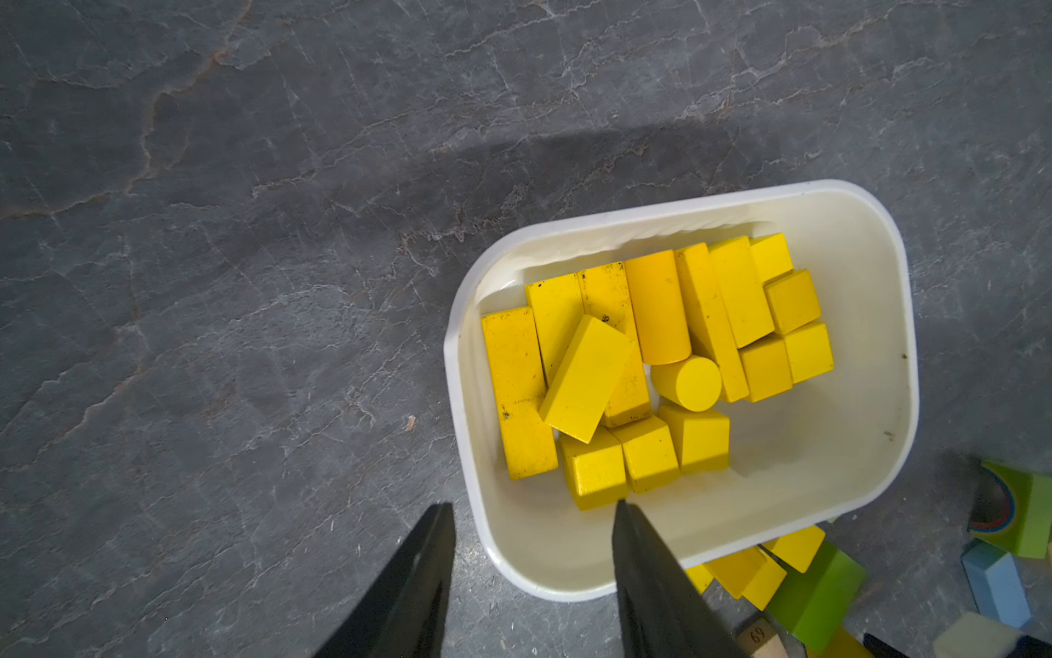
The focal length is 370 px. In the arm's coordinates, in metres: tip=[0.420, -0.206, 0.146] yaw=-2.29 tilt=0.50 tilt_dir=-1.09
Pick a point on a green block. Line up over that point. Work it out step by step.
Green block: at (812, 599)
Spot straight below the gripper: (489, 410)
Offset right in the image ≈ 0.209 m
Offset up in the image ≈ -0.122 m
Image right, in the arm's axes = (cos(yaw), sin(yaw)) = (cos(-2.29), sin(-2.29)) = (-0.659, -0.752)
Image up, in the arm's axes = (-sin(yaw), cos(yaw)) = (0.752, -0.659)
Move = offset right * image right + offset up * image up = 0.209 * (-0.659, -0.752) + (-0.122) * (0.752, -0.659) = (-0.229, -0.077) m
New position = tip + move = (0.420, -0.206) + (-0.229, -0.077) = (0.191, -0.283) m
Length of the move = sqrt((-0.229)^2 + (-0.077)^2) = 0.242 m
Lined up to begin with (within 0.02 m)? 0.242 >= 0.02, so no
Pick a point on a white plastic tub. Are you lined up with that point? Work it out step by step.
White plastic tub: at (819, 444)
Spot straight below the gripper: (489, 410)
Offset right in the image ≈ 0.204 m
Offset up in the image ≈ -0.023 m
Image right, in the arm's axes = (cos(yaw), sin(yaw)) = (cos(-2.29), sin(-2.29)) = (-0.659, -0.752)
Image up, in the arm's axes = (-sin(yaw), cos(yaw)) = (0.752, -0.659)
Move = offset right * image right + offset up * image up = 0.204 * (-0.659, -0.752) + (-0.023) * (0.752, -0.659) = (-0.152, -0.138) m
New position = tip + move = (0.420, -0.206) + (-0.152, -0.138) = (0.268, -0.344) m
Length of the move = sqrt((-0.152)^2 + (-0.138)^2) = 0.205 m
Lined up (within 0.02 m)? 0.205 >= 0.02, so no
